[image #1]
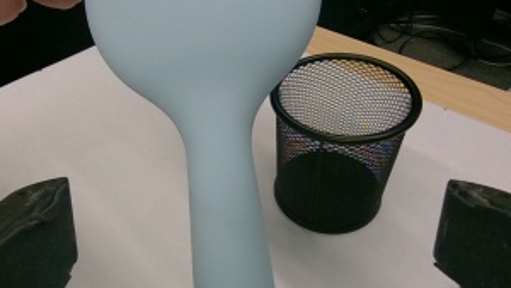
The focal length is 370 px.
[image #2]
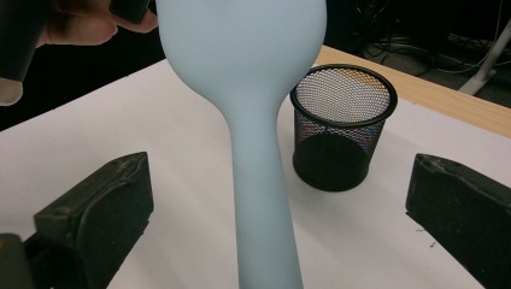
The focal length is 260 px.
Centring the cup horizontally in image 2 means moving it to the left.
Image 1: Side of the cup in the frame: right.
